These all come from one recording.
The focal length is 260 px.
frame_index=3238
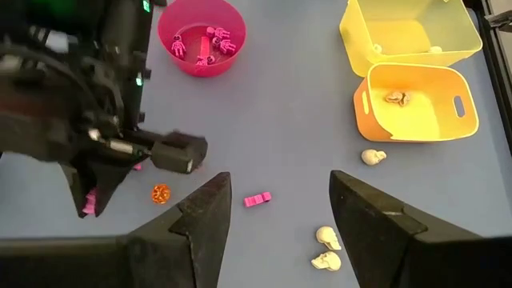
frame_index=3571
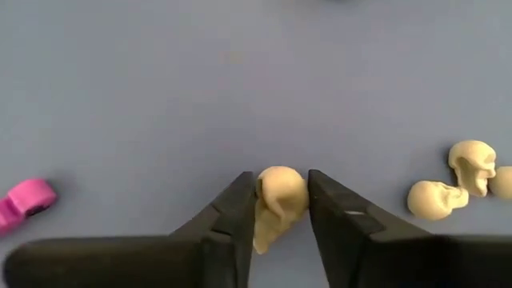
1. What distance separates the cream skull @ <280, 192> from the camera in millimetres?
95 millimeters
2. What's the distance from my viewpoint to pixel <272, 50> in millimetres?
113 millimeters
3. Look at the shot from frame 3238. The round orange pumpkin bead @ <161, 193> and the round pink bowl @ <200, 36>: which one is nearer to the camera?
the round orange pumpkin bead
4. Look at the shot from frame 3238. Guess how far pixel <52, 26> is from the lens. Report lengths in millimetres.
151 millimeters
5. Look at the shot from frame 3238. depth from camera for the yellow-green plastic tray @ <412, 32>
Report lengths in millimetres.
460 millimeters
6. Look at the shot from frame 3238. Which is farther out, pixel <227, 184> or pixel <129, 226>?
pixel <129, 226>
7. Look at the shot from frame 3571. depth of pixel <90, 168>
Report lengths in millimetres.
103 millimeters
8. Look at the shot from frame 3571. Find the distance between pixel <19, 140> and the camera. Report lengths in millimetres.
101 millimeters
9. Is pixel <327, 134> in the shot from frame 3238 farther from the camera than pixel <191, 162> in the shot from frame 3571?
yes
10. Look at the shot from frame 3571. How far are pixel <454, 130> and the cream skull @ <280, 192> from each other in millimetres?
90 millimeters
